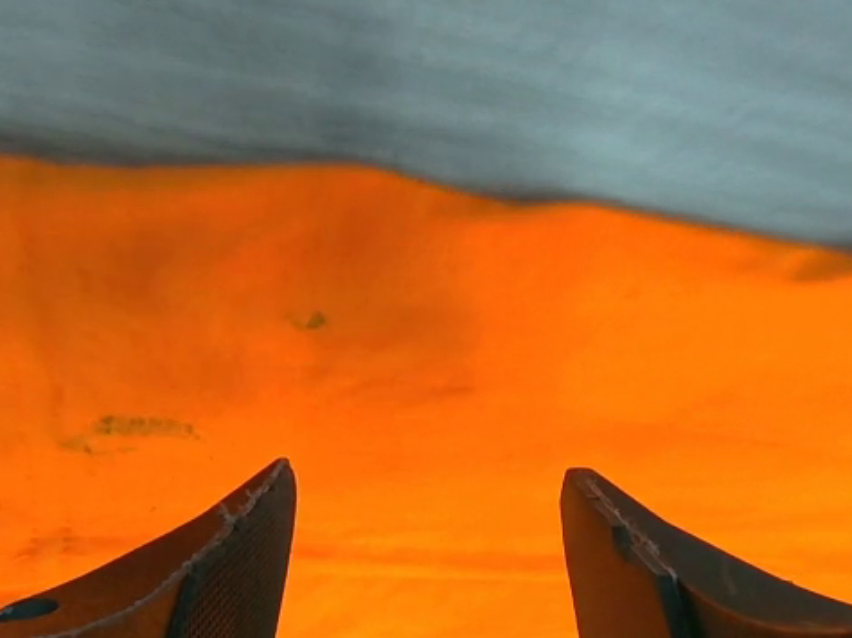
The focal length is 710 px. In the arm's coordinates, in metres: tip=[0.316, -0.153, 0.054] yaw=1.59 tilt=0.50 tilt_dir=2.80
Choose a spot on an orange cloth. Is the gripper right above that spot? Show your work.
Orange cloth: at (146, 331)
Going straight down, the gripper lands at: (407, 409)
Error right in the image ≈ -0.060 m
Error up in the image ≈ 0.025 m
Image right, in the arm's axes = (cos(yaw), sin(yaw)) = (cos(1.59), sin(1.59)) = (-0.019, 1.000)
Image up, in the arm's axes = (-sin(yaw), cos(yaw)) = (-1.000, -0.019)
Move = error right · image right + error up · image up = -0.060 · (-0.019, 1.000) + 0.025 · (-1.000, -0.019) = (-0.024, -0.060) m
Goal = tip + move = (0.316, -0.153) + (-0.024, -0.060) = (0.292, -0.213) m
Distance to move = √((-0.024)² + (-0.060)²) = 0.065 m
Lined up (within 0.02 m)? 0.065 ≥ 0.02, so no
